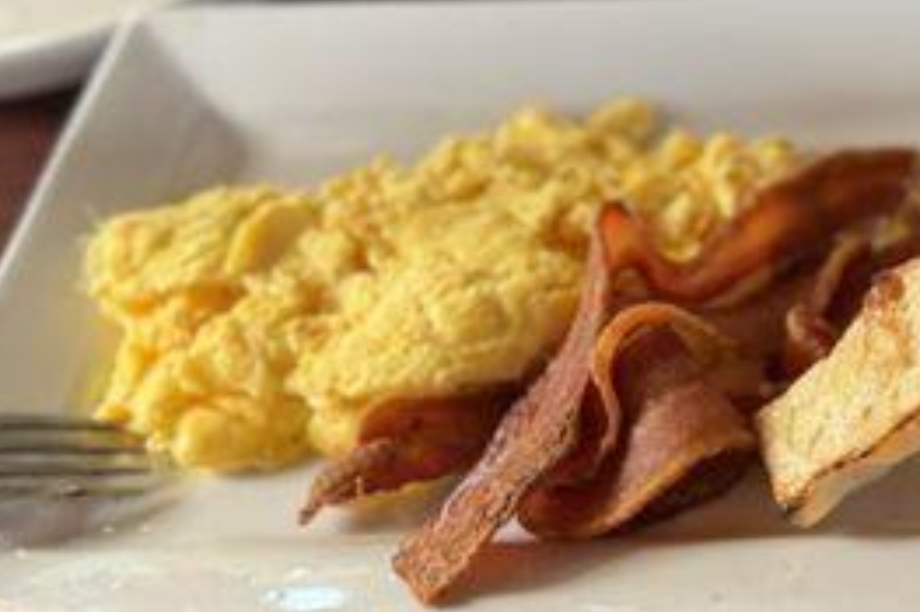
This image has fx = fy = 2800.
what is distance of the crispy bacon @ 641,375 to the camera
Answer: 509 millimeters
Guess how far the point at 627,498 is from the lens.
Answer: 494 millimeters
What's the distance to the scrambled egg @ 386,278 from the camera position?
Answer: 544 millimeters
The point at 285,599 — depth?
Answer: 485 millimeters
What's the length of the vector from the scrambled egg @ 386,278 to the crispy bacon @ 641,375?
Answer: 66 millimeters
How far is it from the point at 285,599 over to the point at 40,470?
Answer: 67 millimeters
